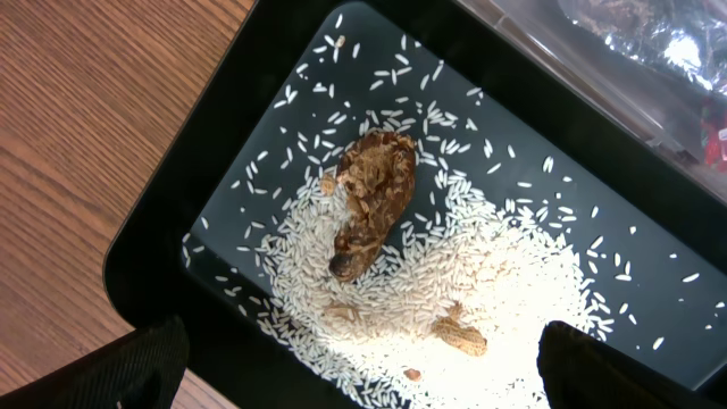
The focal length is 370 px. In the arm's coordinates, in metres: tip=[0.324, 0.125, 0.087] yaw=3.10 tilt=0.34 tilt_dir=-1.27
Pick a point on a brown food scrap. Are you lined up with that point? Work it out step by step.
Brown food scrap: pixel (377, 164)
Where the gripper would land: (383, 250)
Offset right in the image: about -0.002 m
Offset up in the image: about 0.043 m
Image right, in the arm's axes = (cos(yaw), sin(yaw)) = (cos(3.10), sin(3.10)) = (-0.999, 0.042)
Image up, in the arm's axes = (-sin(yaw), cos(yaw)) = (-0.042, -0.999)
Move = offset right * image right + offset up * image up = -0.002 * (-0.999, 0.042) + 0.043 * (-0.042, -0.999) = (0.000, -0.043) m
New position = tip + move = (0.324, 0.125) + (0.000, -0.043) = (0.324, 0.082) m
Distance to move = sqrt(0.000^2 + (-0.043)^2) = 0.043 m
Lined up (within 0.02 m)? 0.043 >= 0.02, so no
